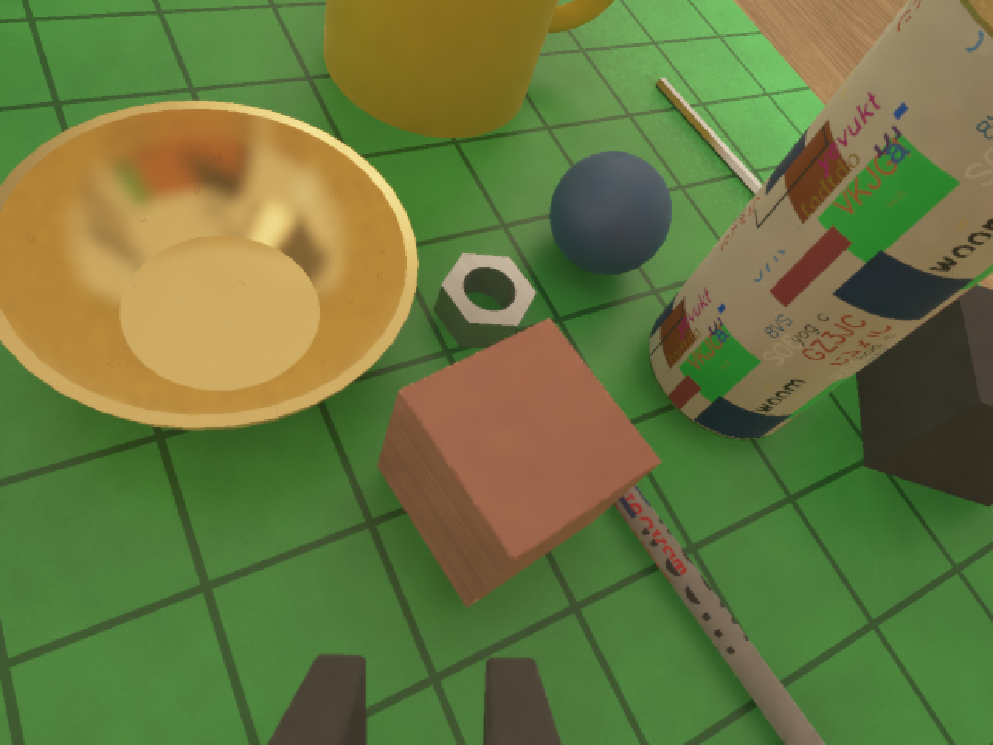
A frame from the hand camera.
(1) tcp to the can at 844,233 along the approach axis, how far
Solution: It's 6.6 cm.
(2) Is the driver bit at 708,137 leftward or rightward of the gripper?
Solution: Right, I think.
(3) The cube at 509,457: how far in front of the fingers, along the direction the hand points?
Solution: Roughly 5.7 cm ahead of the tips.
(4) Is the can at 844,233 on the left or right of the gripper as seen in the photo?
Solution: I'm going with right.
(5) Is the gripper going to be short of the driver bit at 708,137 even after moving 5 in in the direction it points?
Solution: Yes
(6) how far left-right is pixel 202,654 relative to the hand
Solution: 5.4 cm left, roughly.
